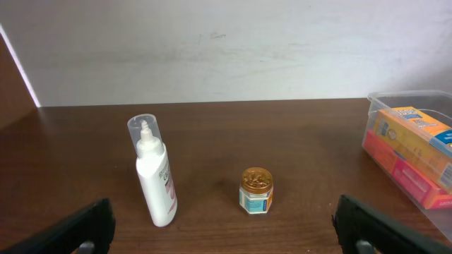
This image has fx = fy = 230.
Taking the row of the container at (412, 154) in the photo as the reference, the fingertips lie below it.
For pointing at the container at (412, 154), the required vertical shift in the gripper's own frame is down.
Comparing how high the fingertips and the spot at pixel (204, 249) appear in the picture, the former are higher.
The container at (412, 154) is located 32.8 cm from the end effector's fingertips.
